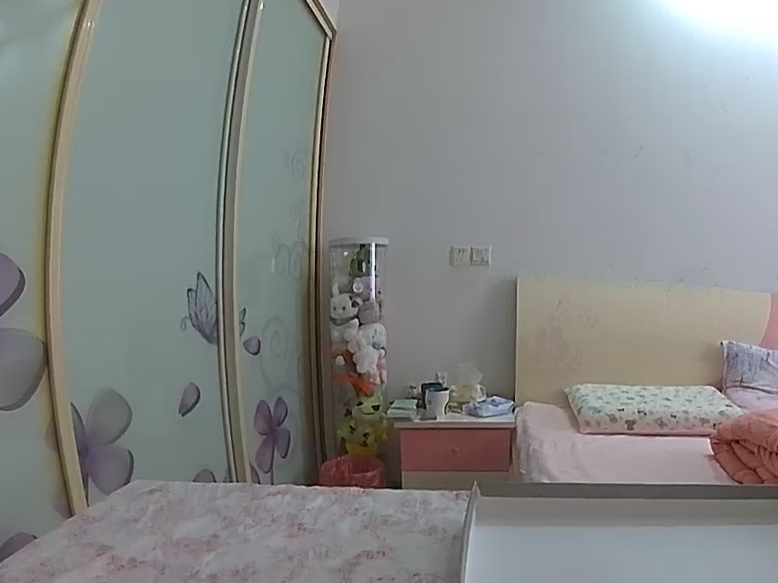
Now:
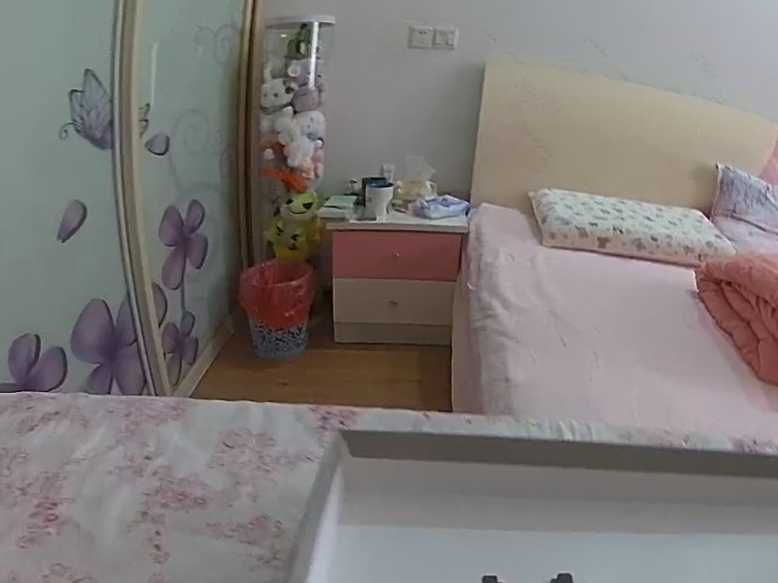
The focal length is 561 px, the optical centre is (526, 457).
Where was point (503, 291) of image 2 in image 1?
[550, 471]
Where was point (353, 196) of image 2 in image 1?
[414, 400]
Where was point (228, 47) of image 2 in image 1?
[300, 264]
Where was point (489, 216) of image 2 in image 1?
[532, 412]
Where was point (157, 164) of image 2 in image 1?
[252, 362]
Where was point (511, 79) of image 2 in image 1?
[540, 290]
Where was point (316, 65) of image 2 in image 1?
[375, 282]
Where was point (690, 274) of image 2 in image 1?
[706, 441]
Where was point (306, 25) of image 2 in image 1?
[364, 246]
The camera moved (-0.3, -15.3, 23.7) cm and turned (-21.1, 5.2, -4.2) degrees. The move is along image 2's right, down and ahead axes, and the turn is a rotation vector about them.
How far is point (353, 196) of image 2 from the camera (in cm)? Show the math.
In image 1: (414, 400)
Lens distortion: too large to triangulate
Depth ≈ 174.0 cm
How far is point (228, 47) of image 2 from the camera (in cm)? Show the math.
In image 1: (300, 264)
Lens distortion: too large to triangulate
Depth ≈ 129.0 cm
